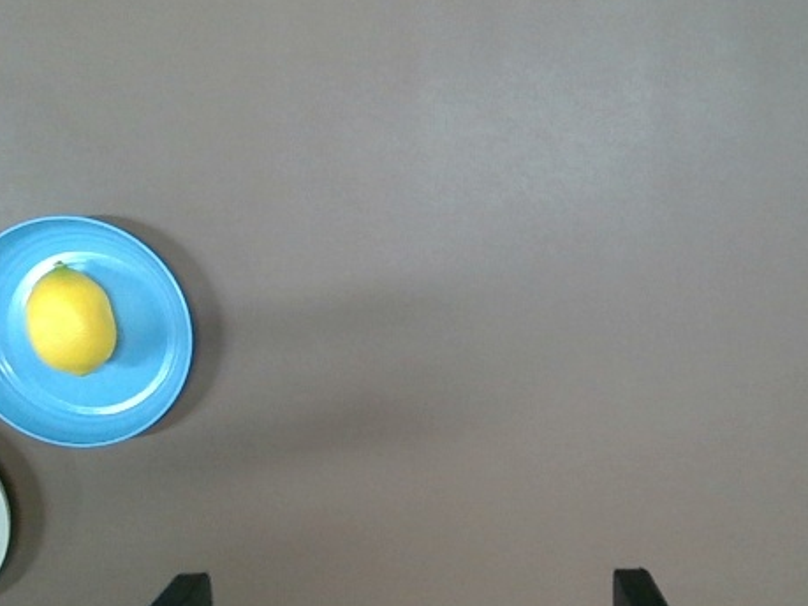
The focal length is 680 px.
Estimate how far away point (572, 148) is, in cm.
58.0
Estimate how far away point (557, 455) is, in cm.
62.6
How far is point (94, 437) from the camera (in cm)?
58.9
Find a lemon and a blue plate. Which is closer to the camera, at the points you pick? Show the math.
Lemon: pixel (71, 321), depth ≈ 53.2 cm
Blue plate: pixel (106, 407), depth ≈ 59.5 cm
Compare the depths: 53.2 < 59.5
Answer: lemon
